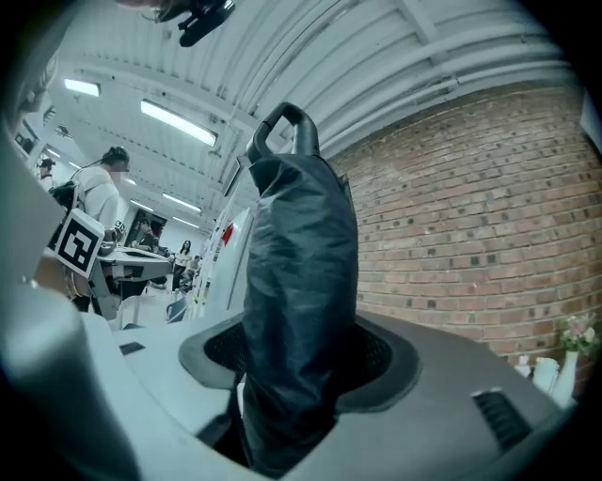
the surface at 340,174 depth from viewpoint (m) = 1.24
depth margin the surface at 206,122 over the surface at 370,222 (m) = 0.63
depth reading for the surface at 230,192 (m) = 2.78
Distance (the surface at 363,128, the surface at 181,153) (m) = 3.28
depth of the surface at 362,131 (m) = 1.12
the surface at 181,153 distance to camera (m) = 2.12
